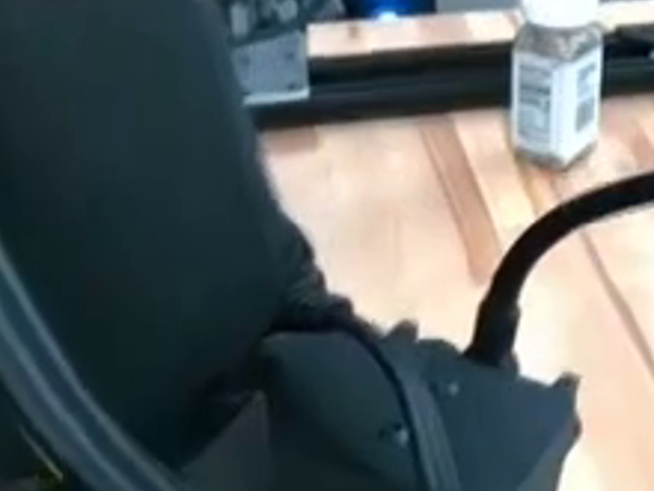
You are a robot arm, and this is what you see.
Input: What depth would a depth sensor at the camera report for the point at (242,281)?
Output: around 11 centimetres
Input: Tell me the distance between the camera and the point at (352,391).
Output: around 17 centimetres
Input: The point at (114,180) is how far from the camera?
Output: around 10 centimetres
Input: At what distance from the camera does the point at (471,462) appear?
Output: around 16 centimetres
